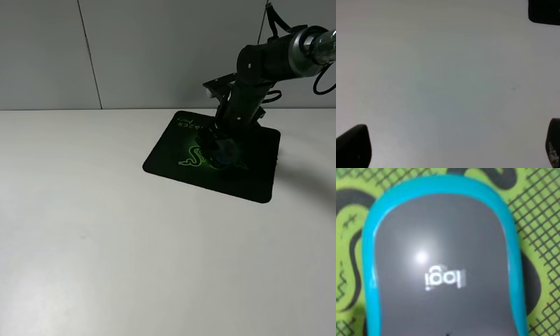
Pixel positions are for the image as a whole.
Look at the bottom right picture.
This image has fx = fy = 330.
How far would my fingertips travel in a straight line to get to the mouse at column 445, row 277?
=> Approx. 2.3 centimetres
